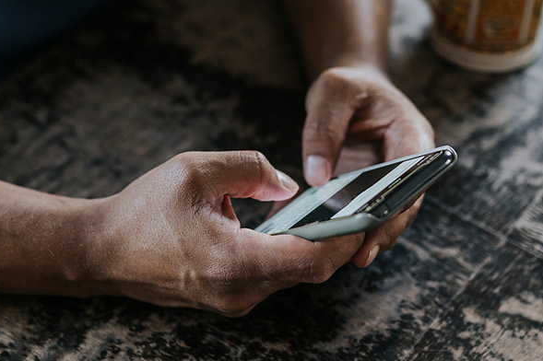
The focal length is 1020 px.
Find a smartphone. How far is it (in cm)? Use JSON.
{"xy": [360, 198], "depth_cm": 62.6}
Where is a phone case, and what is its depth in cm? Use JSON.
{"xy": [383, 206], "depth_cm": 58.9}
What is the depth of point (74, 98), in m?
0.885
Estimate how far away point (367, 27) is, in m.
0.895
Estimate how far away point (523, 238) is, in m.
0.744
